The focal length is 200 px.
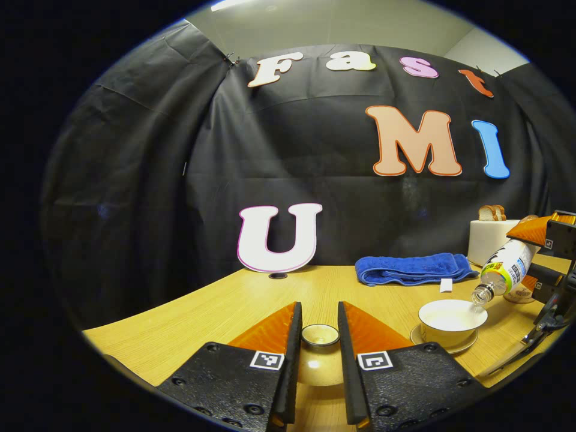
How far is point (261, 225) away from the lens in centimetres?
71.5

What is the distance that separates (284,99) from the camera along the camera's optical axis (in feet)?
2.458

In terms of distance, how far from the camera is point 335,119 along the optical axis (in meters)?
0.671

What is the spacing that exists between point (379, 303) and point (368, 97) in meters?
0.844

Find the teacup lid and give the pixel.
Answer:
(320,335)

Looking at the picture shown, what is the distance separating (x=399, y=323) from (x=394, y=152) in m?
0.624

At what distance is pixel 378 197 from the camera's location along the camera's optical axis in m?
0.656

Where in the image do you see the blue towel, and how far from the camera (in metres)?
(415,269), 0.428 metres

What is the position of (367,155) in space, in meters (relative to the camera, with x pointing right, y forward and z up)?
(0.290, 0.642, 0.261)

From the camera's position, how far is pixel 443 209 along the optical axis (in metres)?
0.562

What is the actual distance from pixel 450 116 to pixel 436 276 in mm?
763

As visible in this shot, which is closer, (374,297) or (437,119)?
(374,297)

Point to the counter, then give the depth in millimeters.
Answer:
[225, 312], 304 millimeters

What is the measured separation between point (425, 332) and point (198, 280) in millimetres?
779

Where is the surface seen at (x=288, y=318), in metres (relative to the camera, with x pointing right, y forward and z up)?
(-0.003, 0.113, -0.079)

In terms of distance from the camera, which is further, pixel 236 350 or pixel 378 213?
pixel 378 213

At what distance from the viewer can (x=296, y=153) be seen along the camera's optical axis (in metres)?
0.759

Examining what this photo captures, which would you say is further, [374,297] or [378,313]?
[374,297]

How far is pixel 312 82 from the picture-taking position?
2.281 ft

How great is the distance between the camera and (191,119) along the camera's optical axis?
2.197 feet
